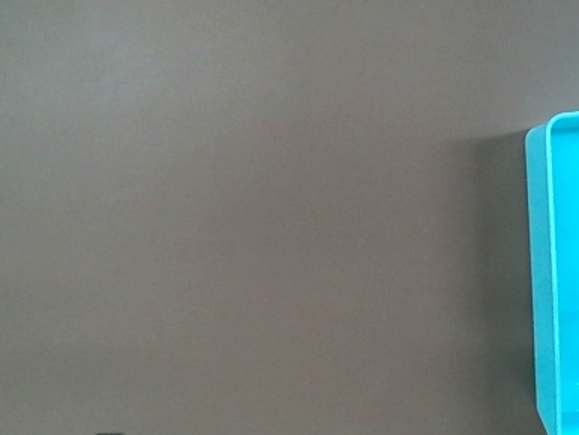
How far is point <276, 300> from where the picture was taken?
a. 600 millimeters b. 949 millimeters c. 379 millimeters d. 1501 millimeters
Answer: a
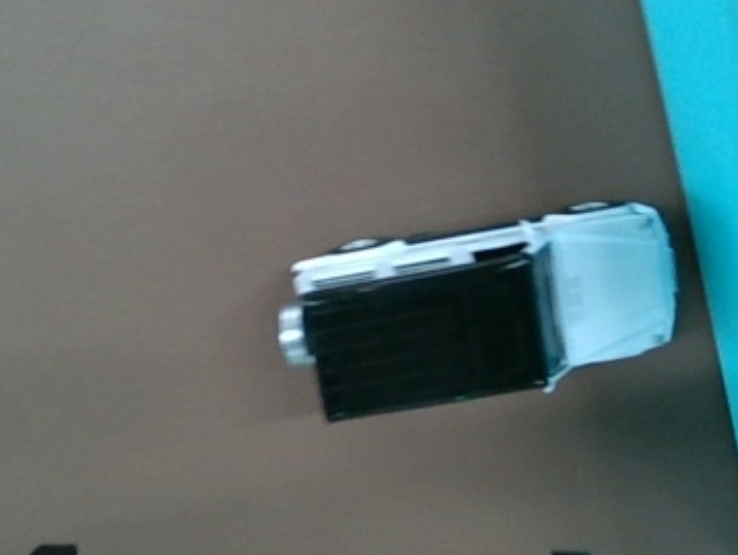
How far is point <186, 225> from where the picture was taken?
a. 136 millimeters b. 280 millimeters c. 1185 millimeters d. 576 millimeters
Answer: b
